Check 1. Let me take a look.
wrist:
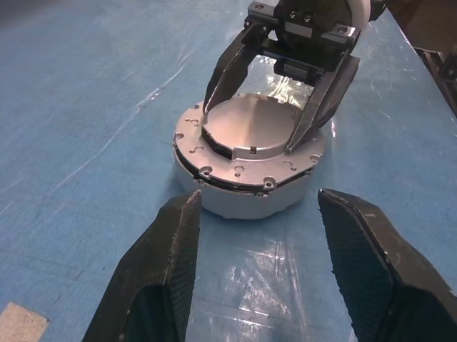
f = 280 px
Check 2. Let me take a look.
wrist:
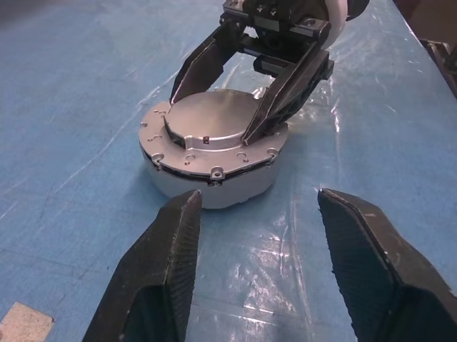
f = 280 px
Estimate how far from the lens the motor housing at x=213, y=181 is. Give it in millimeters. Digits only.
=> 150
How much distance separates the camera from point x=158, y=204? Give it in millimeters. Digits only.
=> 176
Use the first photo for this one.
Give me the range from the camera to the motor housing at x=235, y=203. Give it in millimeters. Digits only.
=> 159
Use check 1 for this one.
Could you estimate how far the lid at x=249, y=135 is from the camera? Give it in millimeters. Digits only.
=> 167
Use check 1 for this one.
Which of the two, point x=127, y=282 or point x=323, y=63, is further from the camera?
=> point x=323, y=63
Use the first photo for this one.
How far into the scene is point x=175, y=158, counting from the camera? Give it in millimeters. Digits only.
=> 174
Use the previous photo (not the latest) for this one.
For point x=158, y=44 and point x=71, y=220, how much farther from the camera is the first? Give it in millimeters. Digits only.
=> 181
